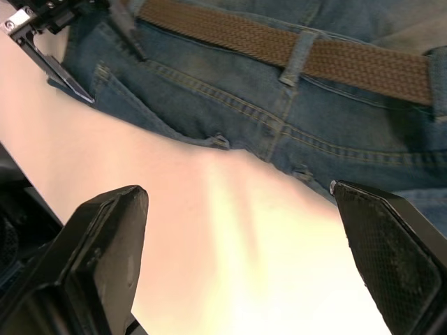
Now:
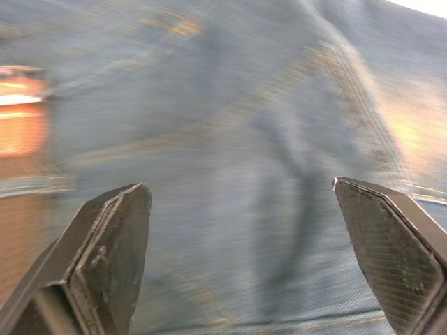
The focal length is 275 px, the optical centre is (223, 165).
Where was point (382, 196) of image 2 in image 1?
on the gripper
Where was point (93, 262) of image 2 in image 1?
on the gripper
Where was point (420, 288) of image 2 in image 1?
on the gripper
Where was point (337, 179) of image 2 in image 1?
on the gripper
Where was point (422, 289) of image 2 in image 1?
on the gripper
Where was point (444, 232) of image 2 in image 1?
on the gripper
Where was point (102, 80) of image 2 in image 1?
out of view
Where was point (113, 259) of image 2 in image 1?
on the gripper
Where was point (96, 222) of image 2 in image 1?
on the gripper
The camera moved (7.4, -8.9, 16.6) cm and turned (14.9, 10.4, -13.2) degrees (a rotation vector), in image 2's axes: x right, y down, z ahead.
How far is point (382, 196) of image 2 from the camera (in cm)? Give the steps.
In image 1: it moves with the camera, so can't triangulate
Depth by eye ≈ 7.6 cm
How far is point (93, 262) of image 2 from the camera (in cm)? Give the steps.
In image 1: it moves with the camera, so can't triangulate
Depth by eye ≈ 6.0 cm
